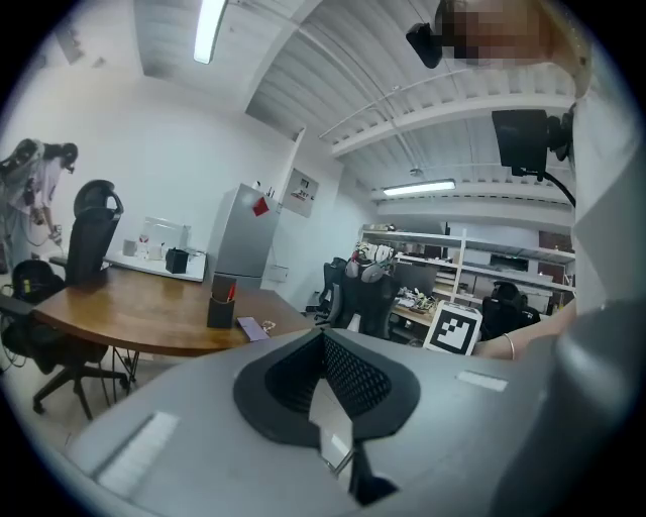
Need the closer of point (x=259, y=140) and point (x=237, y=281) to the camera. point (x=237, y=281)
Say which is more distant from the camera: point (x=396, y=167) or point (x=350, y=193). point (x=350, y=193)
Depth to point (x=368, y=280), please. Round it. 101 cm
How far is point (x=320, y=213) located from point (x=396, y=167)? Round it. 170 cm
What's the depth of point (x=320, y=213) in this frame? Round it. 239 cm
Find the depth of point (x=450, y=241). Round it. 210 cm
